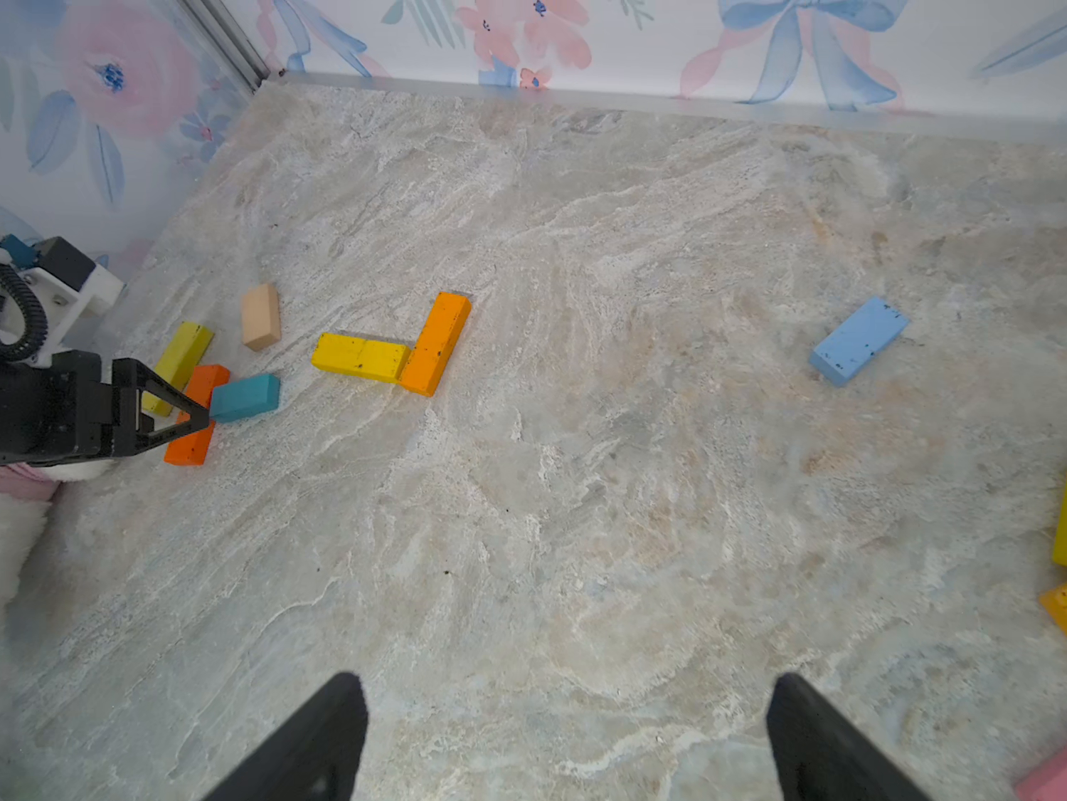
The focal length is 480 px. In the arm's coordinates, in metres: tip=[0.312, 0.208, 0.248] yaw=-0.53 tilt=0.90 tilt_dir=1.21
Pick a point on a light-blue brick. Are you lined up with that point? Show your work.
Light-blue brick: pixel (868, 330)
Going straight down, the gripper lands at: (646, 670)
Gap right in the image ≈ 0.169 m
Gap up in the image ≈ 0.207 m
Image right, in the arm's axes = (cos(yaw), sin(yaw)) = (cos(-0.53), sin(-0.53)) = (0.863, -0.506)
Image up, in the arm's axes = (-sin(yaw), cos(yaw)) = (0.506, 0.863)
Move = gap right × image right + gap up × image up = 0.169 × (0.863, -0.506) + 0.207 × (0.506, 0.863) = (0.251, 0.093) m
Goal = tip + move = (0.312, 0.208) + (0.251, 0.093) = (0.563, 0.301) m
Distance to move = √(0.251² + 0.093²) = 0.268 m
Lined up (within 0.02 m)? 0.268 ≥ 0.02, so no
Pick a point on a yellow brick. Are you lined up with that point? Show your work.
Yellow brick: pixel (356, 357)
Going straight down, the gripper lands at: (646, 670)
Gap right in the image ≈ -0.236 m
Gap up in the image ≈ 0.225 m
Image right, in the arm's axes = (cos(yaw), sin(yaw)) = (cos(-0.53), sin(-0.53)) = (0.863, -0.506)
Image up, in the arm's axes = (-sin(yaw), cos(yaw)) = (0.506, 0.863)
Move = gap right × image right + gap up × image up = -0.236 × (0.863, -0.506) + 0.225 × (0.506, 0.863) = (-0.090, 0.314) m
Goal = tip + move = (0.312, 0.208) + (-0.090, 0.314) = (0.222, 0.522) m
Distance to move = √((-0.090)² + 0.314²) = 0.327 m
Lined up (within 0.02 m)? 0.327 ≥ 0.02, so no
